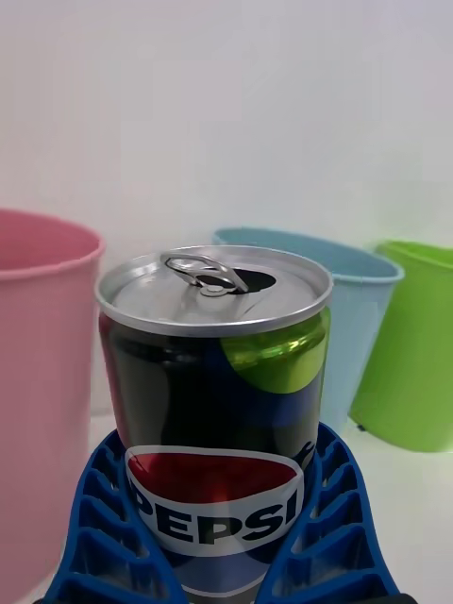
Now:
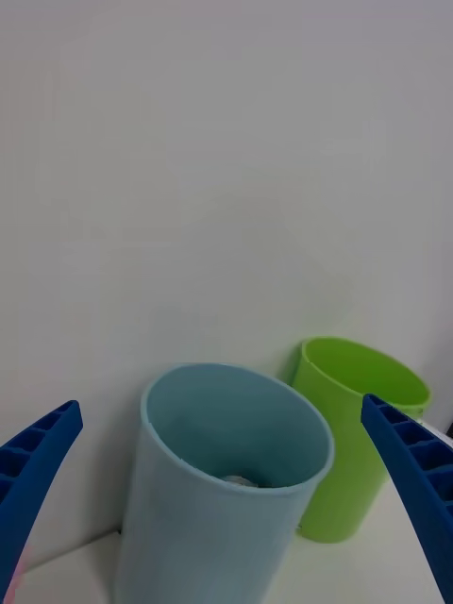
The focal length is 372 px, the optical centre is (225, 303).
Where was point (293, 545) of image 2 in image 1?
[370, 448]
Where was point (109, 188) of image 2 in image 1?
[183, 33]
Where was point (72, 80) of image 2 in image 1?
out of view
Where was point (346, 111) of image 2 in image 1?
out of view
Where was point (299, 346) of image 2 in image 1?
[381, 248]
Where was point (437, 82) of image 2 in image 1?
out of view
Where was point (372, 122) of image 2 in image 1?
out of view
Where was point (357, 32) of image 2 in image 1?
out of view
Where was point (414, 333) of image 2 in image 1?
out of view
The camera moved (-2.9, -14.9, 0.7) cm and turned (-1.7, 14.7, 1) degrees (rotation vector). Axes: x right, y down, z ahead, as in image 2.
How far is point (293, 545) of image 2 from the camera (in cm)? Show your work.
Match in image 1: (370, 448)
Lens distortion: small
Without the rotation = (370, 448) rotated by (1.7, -14.7, -1) degrees = (269, 425)
Shift in y = 425 - 545 = -120 px
Pixels from centre = 425 - 303 = 122 px
Depth = (focal length * move down - pixels from centre * move ahead) / shift = (372 * (-14.9) - 122 * 0.7) / (-120) = (-5542.8 - 85.4) / (-120) = -5628.2 / (-120) = 46.9 cm
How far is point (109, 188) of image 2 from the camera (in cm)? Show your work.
Match in image 1: (183, 33)
Lens distortion: small
Without the rotation = (183, 33) rotated by (1.7, -14.7, -1) degrees = (73, -2)
Shift in y = -2 - 188 = -190 px
Pixels from centre = -2 - 303 = -305 px
Depth = (focal length * move down - pixels from centre * move ahead) / shift = (372 * (-14.9) - (-305) * 0.7) / (-190) = (-5542.8 - (-213.5)) / (-190) = -5329.3 / (-190) = 28.0 cm
